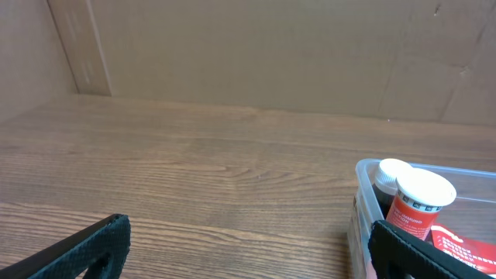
Distance from the end of the fingers to the container at (467, 216), please. Use inches.
Answer: 12.0 inches
How far must you still advance to be level with the white cap at (391, 166)? Use inches.
Answer: 4.7 inches
Can you see if the white cap at (391, 166) is left of the fingertips?
Answer: No
